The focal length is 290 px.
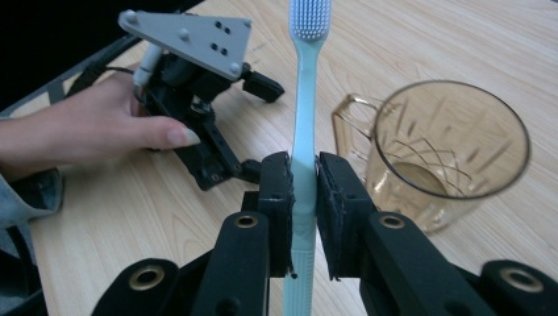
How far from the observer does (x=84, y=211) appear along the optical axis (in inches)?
11.13

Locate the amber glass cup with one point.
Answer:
[453,150]

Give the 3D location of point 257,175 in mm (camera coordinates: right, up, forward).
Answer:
(-17, -15, 236)

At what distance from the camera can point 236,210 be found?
0.260 m

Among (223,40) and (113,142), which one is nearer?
(223,40)

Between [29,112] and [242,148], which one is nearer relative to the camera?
[242,148]

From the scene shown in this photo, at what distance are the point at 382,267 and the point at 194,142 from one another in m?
0.174

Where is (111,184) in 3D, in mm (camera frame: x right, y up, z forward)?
(-172, -28, 293)

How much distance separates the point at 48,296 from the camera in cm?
24.6

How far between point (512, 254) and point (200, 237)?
24.6 centimetres

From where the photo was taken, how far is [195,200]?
271 millimetres

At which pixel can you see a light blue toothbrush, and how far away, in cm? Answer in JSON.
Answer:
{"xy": [303, 99], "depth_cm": 10.6}

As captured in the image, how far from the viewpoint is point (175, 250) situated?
0.249m

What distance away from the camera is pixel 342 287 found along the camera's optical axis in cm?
21.7

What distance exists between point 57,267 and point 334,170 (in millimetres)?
291

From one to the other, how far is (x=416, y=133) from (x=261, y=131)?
0.494 feet

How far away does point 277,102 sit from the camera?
319 mm

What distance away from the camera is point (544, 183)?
231 millimetres

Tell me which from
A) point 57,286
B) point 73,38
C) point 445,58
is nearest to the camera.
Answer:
point 57,286
